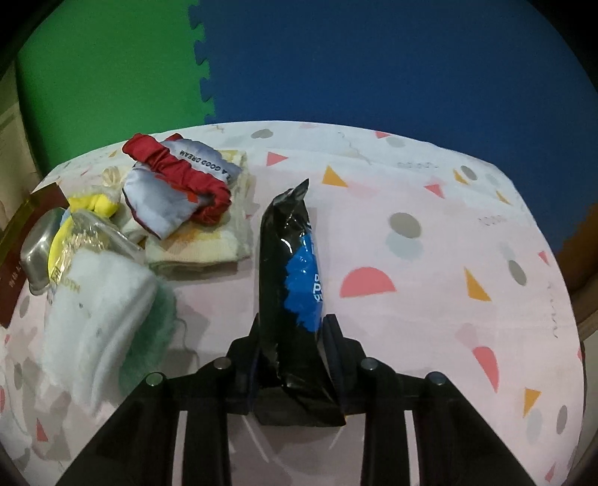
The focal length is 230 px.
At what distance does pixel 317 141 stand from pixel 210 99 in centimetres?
21.5

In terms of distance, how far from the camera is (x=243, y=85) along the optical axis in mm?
282

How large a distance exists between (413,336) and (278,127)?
30.9cm

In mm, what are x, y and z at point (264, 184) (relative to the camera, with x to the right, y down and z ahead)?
(-30, -72, 214)

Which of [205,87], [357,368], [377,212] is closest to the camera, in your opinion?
[357,368]

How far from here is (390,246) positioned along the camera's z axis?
0.167 metres

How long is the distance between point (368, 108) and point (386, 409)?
364 mm

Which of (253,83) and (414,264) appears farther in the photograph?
(253,83)

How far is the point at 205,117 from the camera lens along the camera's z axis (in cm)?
33.4

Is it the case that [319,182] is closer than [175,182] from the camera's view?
No

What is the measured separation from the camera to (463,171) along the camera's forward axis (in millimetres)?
253

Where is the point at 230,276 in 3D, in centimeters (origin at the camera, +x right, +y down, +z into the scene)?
(-4.5, 1.3, 15.1)

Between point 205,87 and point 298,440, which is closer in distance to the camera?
point 298,440

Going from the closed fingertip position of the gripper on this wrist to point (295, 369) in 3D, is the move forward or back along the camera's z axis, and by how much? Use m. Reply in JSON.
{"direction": "back", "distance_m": 0.045}

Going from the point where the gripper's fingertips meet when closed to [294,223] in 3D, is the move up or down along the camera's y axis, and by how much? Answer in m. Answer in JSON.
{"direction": "up", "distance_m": 0.057}

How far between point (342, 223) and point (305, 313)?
0.098 meters

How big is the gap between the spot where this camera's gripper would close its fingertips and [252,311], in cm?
2.9

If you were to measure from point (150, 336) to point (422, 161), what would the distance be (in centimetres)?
34.5

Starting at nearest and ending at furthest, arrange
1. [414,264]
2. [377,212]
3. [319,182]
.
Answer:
[414,264] → [377,212] → [319,182]

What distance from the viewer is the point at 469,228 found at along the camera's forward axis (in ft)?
0.601

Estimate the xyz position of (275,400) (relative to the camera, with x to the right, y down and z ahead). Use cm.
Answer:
(-0.8, 5.7, 8.0)

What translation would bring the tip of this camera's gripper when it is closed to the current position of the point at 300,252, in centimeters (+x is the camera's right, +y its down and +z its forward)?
(0.2, -4.0, 0.1)

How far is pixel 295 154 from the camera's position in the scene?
0.817 feet

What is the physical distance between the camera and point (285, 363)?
8.6 cm

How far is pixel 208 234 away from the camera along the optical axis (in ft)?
0.464

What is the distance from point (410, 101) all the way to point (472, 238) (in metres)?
0.231

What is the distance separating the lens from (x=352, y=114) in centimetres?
29.5
